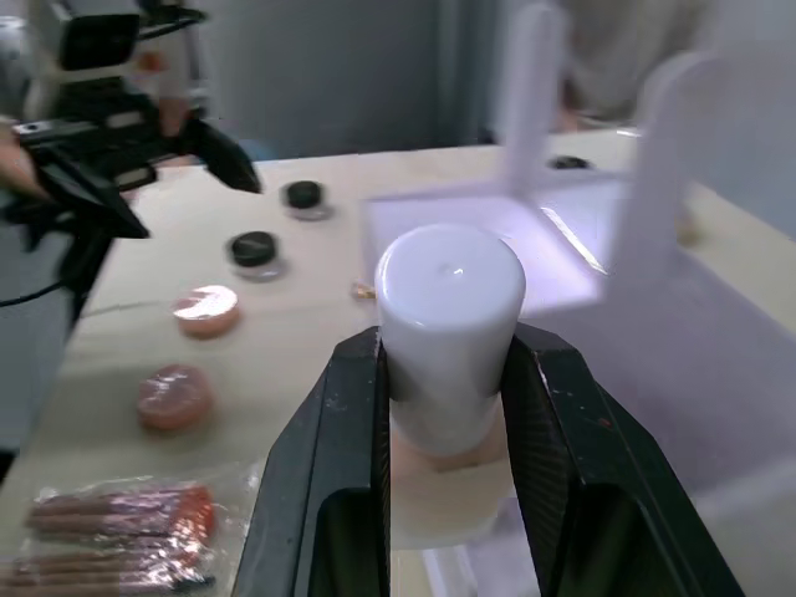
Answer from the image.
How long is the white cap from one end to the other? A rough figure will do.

5 centimeters

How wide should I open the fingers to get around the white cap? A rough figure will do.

2 centimeters

